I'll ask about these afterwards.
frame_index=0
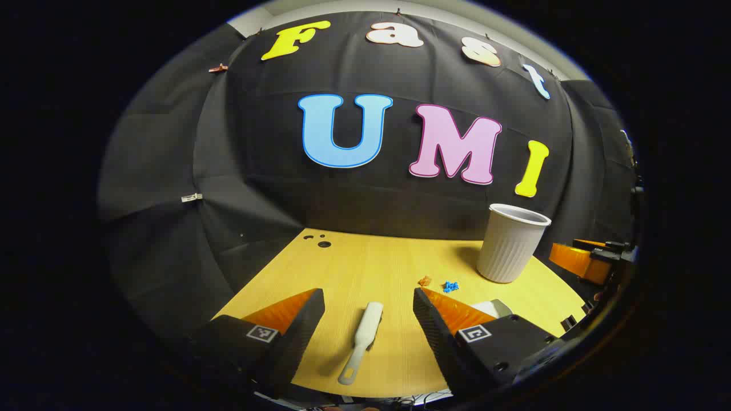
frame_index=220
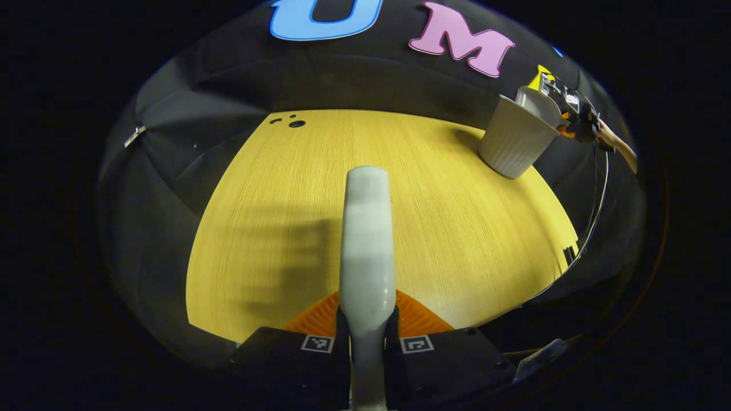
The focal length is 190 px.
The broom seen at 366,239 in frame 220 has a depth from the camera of 12.2 centimetres.
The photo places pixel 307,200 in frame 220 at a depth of 30.3 centimetres.
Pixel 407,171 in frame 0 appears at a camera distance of 64.4 centimetres.
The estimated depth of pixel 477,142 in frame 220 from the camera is 53.3 centimetres.
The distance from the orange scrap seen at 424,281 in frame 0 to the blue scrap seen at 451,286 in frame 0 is 8.2 centimetres.
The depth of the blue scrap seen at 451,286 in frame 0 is 43.8 centimetres.
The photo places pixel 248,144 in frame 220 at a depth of 39.0 centimetres.
